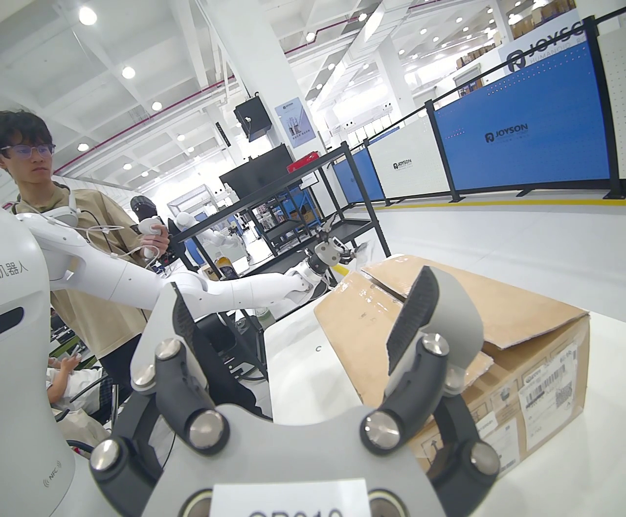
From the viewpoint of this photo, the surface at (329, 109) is 582 centimetres away.
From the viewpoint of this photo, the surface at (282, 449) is 6 centimetres away.
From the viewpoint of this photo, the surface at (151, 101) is 453 centimetres away.
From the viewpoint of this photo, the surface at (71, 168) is 442 centimetres away.
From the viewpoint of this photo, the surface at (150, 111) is 464 centimetres away.
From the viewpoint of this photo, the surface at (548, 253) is 137 centimetres away.
